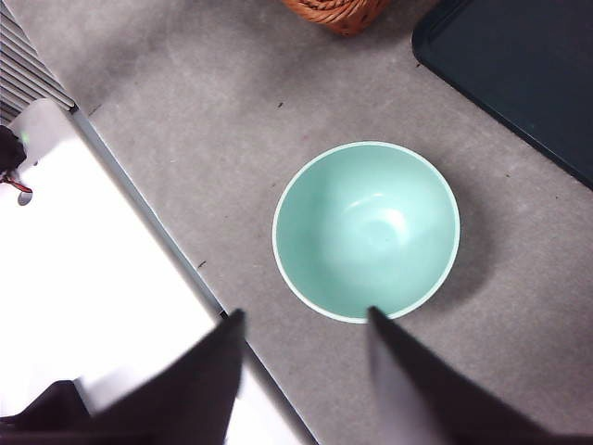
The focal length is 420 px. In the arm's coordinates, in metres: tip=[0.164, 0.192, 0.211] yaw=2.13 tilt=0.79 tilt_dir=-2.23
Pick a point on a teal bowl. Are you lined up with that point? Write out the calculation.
Teal bowl: at (365, 232)
Where the gripper would land, going straight down: (391, 355)
Offset right in the picture ≈ -0.014 m
Offset up in the picture ≈ 0.091 m
Picture right, in the arm's axes = (cos(yaw), sin(yaw)) = (cos(2.13), sin(2.13)) = (-0.531, 0.848)
Picture up, in the arm's axes = (-sin(yaw), cos(yaw)) = (-0.848, -0.531)
Move = offset right * picture right + offset up * picture up = -0.014 * (-0.531, 0.848) + 0.091 * (-0.848, -0.531) = (-0.070, -0.060) m
Goal = tip + move = (0.164, 0.192) + (-0.070, -0.060) = (0.094, 0.132) m
Length of the move = sqrt((-0.070)^2 + (-0.060)^2) = 0.092 m
Lined up (within 0.02 m)? 0.092 >= 0.02, so no
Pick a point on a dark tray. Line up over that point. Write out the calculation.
Dark tray: at (517, 56)
Where the gripper would land, going straight down: (391, 355)
Offset right in the picture ≈ 0.110 m
Offset up in the picture ≈ 0.219 m
Picture right, in the arm's axes = (cos(yaw), sin(yaw)) = (cos(2.13), sin(2.13)) = (-0.531, 0.848)
Picture up, in the arm's axes = (-sin(yaw), cos(yaw)) = (-0.848, -0.531)
Move = offset right * picture right + offset up * picture up = 0.110 * (-0.531, 0.848) + 0.219 * (-0.848, -0.531) = (-0.244, -0.023) m
Goal = tip + move = (0.164, 0.192) + (-0.244, -0.023) = (-0.080, 0.169) m
Length of the move = sqrt((-0.244)^2 + (-0.023)^2) = 0.245 m
Lined up to begin with (within 0.02 m)? 0.245 >= 0.02, so no
